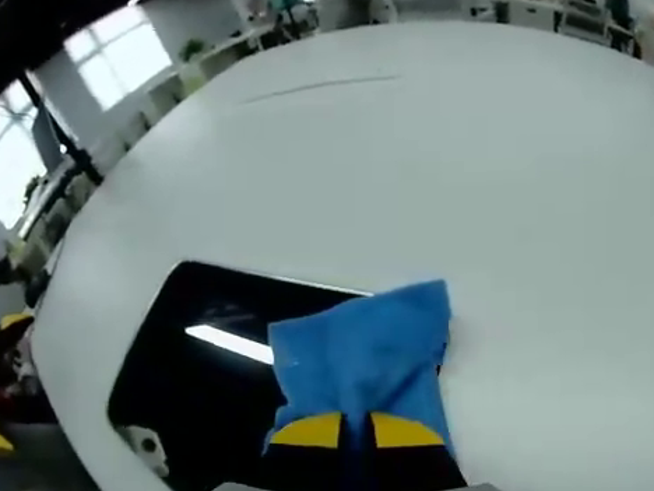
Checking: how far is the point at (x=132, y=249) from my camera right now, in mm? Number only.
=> 305
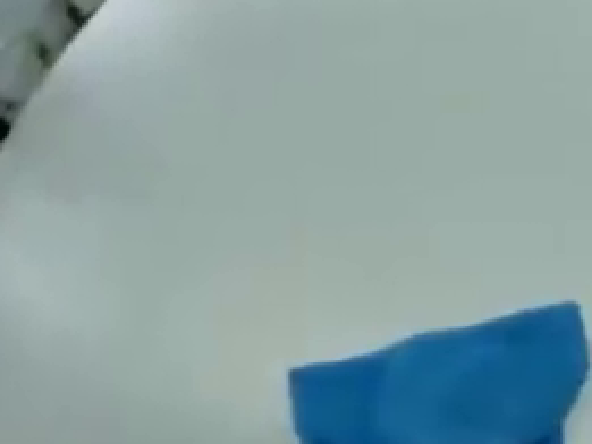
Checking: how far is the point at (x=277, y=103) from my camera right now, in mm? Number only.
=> 261
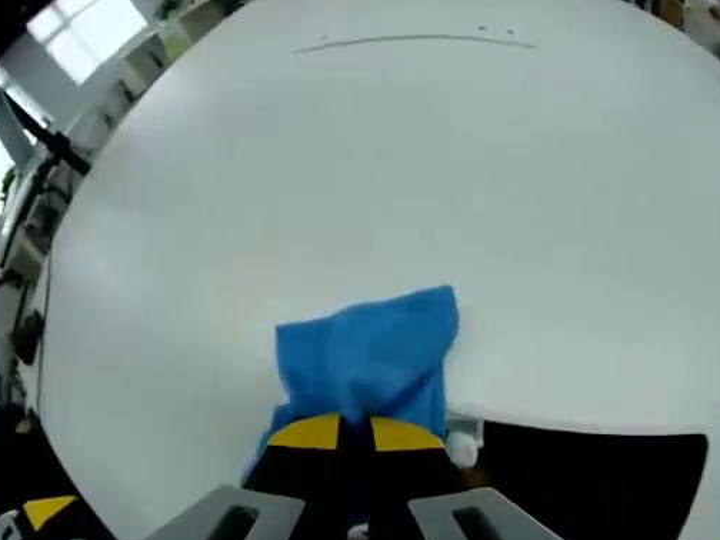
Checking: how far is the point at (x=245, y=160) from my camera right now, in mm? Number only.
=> 231
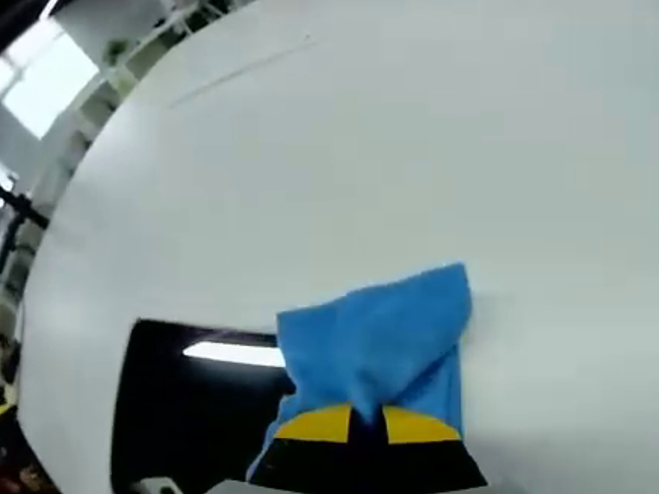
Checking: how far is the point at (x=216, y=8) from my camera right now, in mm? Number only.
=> 2897
